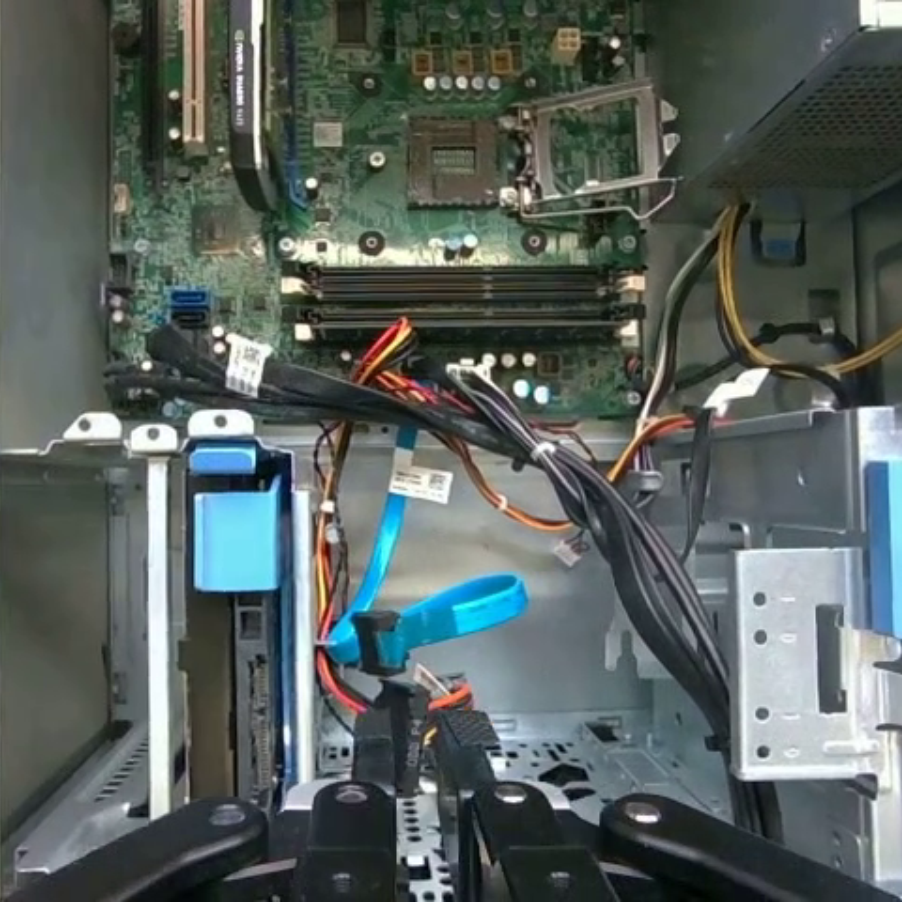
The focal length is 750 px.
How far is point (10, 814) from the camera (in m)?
0.23
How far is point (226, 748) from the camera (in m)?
0.20
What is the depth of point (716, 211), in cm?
34.0
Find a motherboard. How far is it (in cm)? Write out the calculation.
Position in the image: (339, 168)
Opposite edges: (113, 193), (650, 211)
Apparent size = √((650 − 113)² + (211 − 193)²) = 537 px
Real size ≈ 24.1 cm
Depth = focal length × real size ÷ apparent size = 750 × 24.1 ÷ 537 = 33.7 cm
